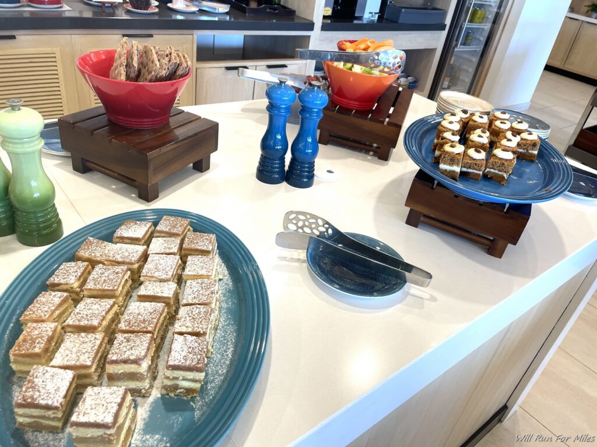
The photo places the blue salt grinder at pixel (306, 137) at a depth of 47 inches.
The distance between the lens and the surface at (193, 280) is 37 inches.
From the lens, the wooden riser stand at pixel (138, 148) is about 43 inches away.
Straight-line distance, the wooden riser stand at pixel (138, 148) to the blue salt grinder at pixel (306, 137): 12 inches.
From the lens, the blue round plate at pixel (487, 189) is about 45 inches away.
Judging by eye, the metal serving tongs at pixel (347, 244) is 42 inches from the camera.
